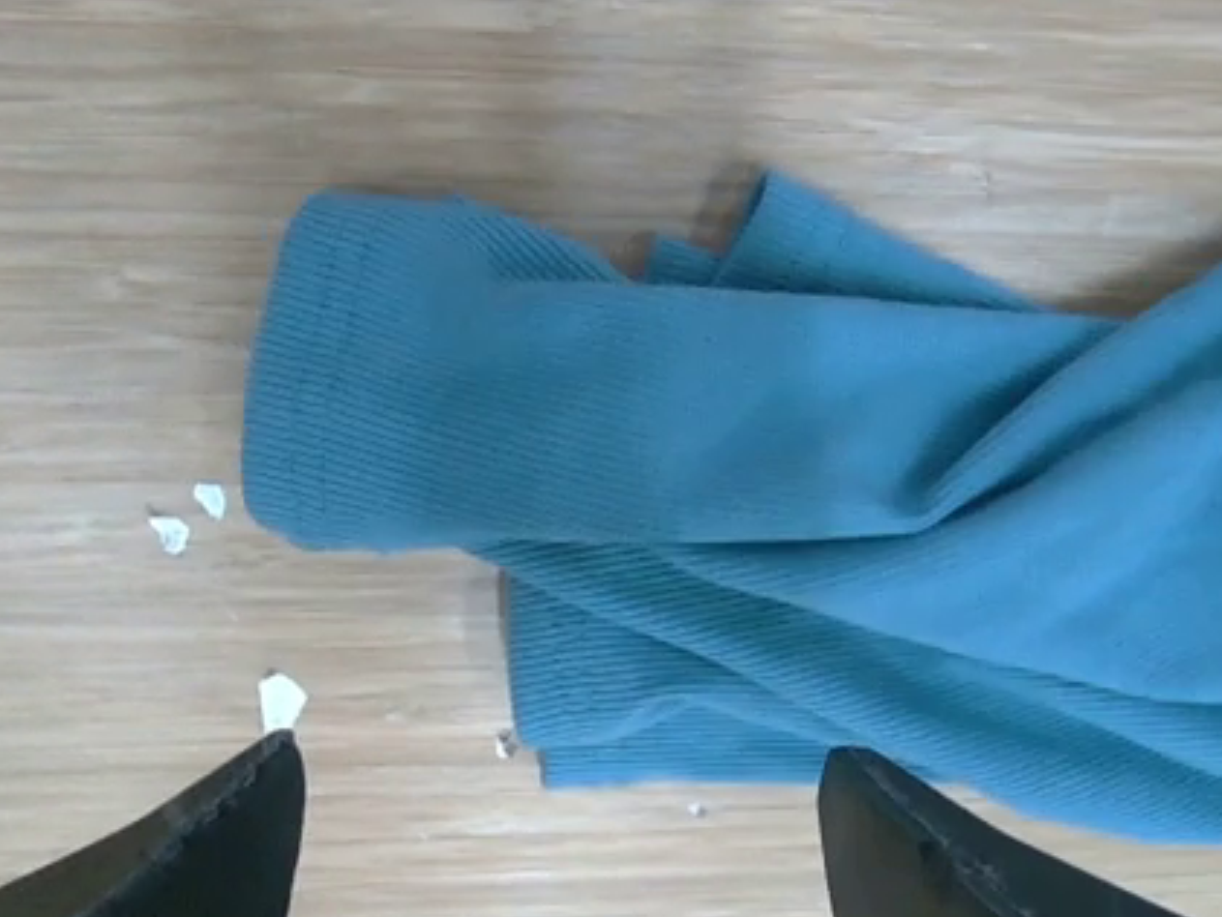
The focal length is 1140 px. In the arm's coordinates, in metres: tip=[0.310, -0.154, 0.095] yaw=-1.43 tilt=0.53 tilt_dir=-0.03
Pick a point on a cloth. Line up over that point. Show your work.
Cloth: at (1162, 576)
Where the gripper would land: (537, 596)
Offset right in the image ≈ 0.116 m
Offset up in the image ≈ 0.004 m
Image right, in the arm's axes = (cos(yaw), sin(yaw)) = (cos(-1.43), sin(-1.43)) = (0.140, -0.990)
Image up, in the arm's axes = (-sin(yaw), cos(yaw)) = (0.990, 0.140)
Move = offset right * image right + offset up * image up = 0.116 * (0.140, -0.990) + 0.004 * (0.990, 0.140) = (0.020, -0.114) m
Goal = tip + move = (0.310, -0.154) + (0.020, -0.114) = (0.330, -0.268) m
Distance to move = sqrt(0.020^2 + (-0.114)^2) = 0.116 m
Already lined up (within 0.02 m)? 0.116 >= 0.02, so no
